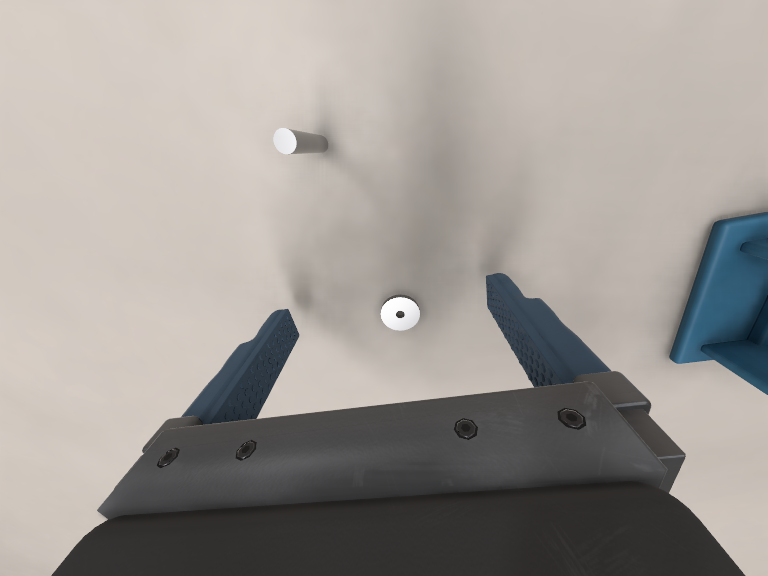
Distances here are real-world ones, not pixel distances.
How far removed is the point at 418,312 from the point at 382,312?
24 mm

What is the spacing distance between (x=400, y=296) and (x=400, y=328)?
2.4cm

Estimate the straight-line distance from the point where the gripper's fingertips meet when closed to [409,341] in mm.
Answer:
52

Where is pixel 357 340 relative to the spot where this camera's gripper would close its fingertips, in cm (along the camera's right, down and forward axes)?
(-2.0, 2.7, 4.2)

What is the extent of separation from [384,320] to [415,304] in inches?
0.94

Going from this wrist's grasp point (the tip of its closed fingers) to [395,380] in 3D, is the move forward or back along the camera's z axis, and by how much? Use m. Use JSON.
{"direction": "forward", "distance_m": 0.058}

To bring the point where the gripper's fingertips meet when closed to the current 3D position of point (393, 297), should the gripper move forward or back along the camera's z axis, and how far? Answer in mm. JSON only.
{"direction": "forward", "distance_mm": 22}

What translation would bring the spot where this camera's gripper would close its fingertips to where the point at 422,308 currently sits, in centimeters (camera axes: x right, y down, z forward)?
(2.5, 0.3, 2.7)

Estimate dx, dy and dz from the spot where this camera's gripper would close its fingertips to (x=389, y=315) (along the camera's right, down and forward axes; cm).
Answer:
(0.3, 0.7, 2.6)

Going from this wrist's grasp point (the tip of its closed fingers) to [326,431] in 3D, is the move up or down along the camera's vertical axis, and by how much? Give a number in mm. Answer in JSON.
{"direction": "down", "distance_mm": 22}

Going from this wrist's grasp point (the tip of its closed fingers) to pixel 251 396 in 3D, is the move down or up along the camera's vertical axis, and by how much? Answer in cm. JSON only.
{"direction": "down", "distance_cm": 3.4}

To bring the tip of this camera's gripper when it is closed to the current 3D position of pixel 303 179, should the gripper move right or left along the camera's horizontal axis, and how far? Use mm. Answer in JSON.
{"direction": "left", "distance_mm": 45}

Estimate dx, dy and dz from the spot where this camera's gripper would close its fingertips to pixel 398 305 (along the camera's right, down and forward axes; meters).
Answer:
(0.008, 0.000, 0.022)

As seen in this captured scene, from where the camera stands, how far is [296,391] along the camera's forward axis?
0.222m

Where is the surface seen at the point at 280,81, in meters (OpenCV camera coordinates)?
(-0.049, -0.098, 0.128)

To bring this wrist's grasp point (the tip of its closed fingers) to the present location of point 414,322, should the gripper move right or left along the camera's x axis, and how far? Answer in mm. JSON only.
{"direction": "right", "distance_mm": 19}

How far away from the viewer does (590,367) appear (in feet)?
0.256

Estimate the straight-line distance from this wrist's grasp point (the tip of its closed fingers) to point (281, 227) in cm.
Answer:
7.8

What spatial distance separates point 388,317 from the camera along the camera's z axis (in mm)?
181

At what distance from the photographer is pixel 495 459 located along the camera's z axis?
0.165ft
